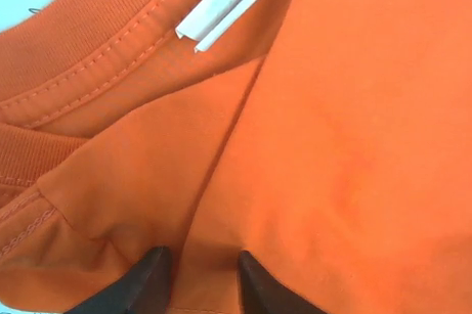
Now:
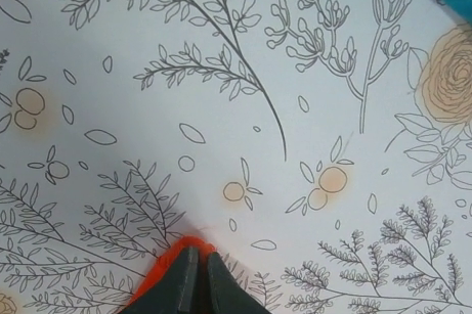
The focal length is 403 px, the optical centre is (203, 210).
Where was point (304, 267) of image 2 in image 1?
out of view
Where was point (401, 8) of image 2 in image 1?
out of view
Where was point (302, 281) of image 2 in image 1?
out of view
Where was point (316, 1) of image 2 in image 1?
out of view
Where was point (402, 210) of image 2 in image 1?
out of view
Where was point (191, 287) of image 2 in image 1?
on the gripper
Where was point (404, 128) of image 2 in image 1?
out of view
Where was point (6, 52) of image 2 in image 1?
out of view
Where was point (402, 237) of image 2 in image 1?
out of view
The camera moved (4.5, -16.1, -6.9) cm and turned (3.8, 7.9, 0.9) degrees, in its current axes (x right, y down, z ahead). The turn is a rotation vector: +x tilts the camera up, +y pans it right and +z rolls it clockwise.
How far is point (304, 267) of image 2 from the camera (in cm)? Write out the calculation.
Same point in image 1: out of view, so can't triangulate
Depth by eye ≈ 18.0 cm
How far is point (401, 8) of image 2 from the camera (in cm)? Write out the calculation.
Same point in image 1: out of view, so can't triangulate
Depth by eye ≈ 14.1 cm
